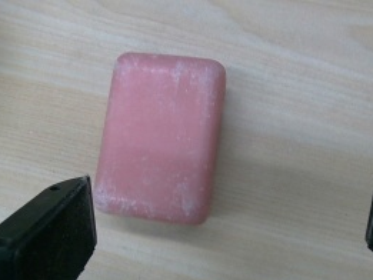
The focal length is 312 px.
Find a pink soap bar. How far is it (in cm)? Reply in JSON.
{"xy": [162, 138], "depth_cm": 13.8}
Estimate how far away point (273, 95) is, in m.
0.166
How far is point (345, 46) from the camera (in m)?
0.164
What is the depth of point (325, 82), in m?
0.164
